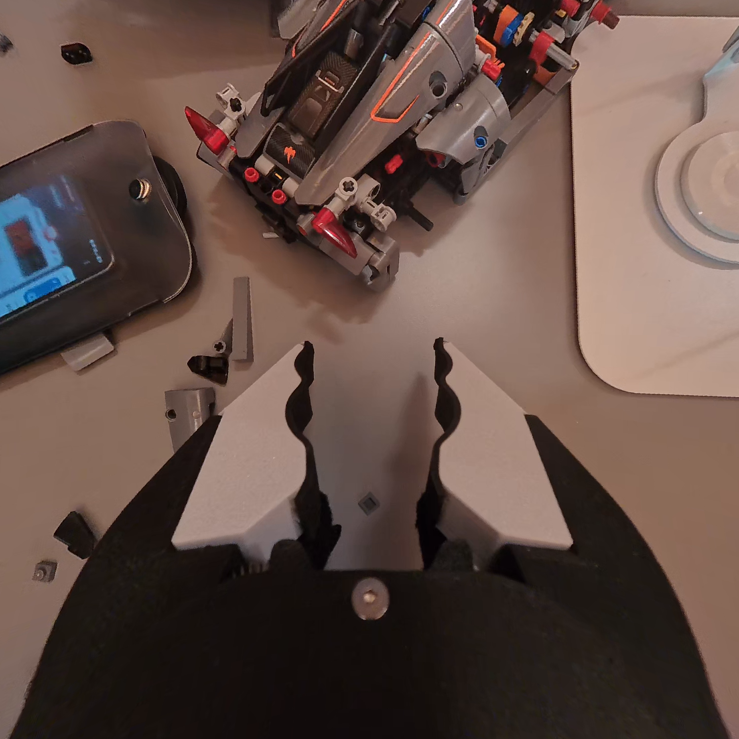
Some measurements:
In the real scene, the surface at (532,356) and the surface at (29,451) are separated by 11 inches, point to point.
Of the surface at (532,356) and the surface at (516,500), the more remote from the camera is the surface at (532,356).
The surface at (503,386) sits 7 inches from the camera.
